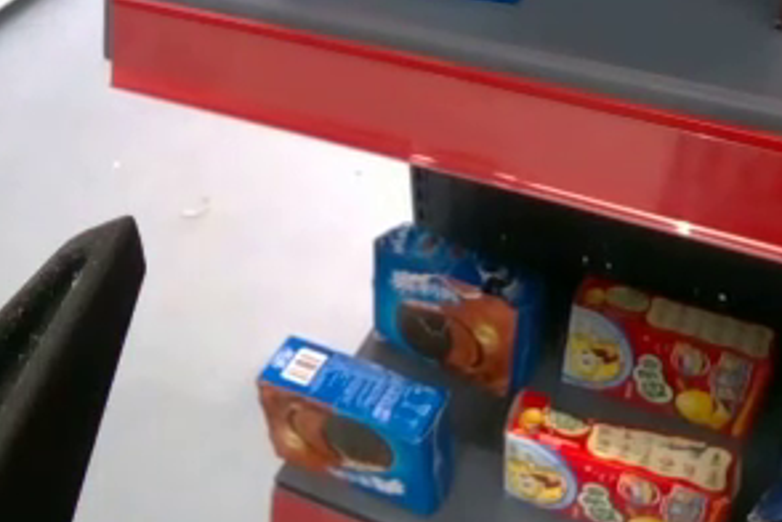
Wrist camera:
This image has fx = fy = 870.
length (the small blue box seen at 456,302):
5.4 inches.
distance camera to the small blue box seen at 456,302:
26.1 inches.
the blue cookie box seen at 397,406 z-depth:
22.9 inches.
